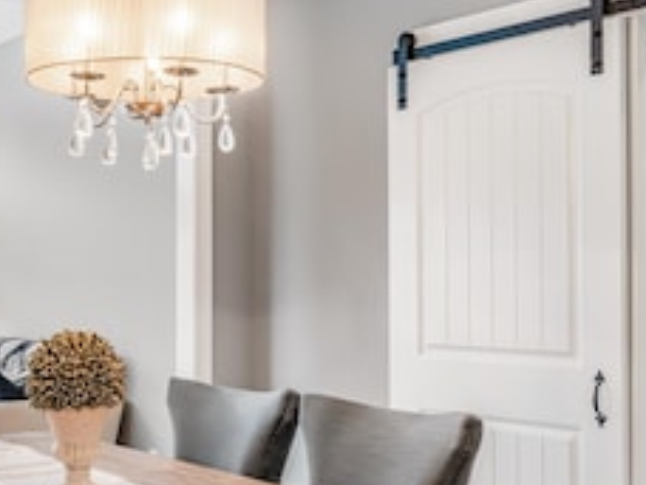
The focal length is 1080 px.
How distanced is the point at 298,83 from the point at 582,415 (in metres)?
1.79

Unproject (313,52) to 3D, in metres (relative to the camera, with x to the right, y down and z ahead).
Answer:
(-0.05, -0.77, 4.42)

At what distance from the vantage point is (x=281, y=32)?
4572 mm

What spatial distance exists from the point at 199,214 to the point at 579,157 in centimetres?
166

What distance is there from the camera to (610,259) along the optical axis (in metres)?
3.42

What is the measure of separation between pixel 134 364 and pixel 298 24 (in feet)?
6.26

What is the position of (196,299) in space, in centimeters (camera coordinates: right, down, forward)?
(-54, 24, 452)

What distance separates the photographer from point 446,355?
388 centimetres

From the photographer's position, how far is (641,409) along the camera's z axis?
3.40 meters

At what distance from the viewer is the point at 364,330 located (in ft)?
13.8

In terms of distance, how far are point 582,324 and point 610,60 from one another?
803 mm

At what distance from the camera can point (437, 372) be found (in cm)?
390

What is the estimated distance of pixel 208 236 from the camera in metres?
4.55

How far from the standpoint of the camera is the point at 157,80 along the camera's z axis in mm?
2532

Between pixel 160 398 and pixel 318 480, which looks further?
pixel 160 398

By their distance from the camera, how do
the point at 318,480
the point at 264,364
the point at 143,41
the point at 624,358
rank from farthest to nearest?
the point at 264,364
the point at 624,358
the point at 318,480
the point at 143,41

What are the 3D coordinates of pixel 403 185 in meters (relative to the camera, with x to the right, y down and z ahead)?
(0.28, -0.20, 4.02)

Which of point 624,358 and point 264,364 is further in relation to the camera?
point 264,364

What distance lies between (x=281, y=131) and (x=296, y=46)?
35 cm

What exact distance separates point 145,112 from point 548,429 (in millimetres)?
1740

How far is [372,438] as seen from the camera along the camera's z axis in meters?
2.77

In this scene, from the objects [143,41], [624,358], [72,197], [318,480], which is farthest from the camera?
[72,197]
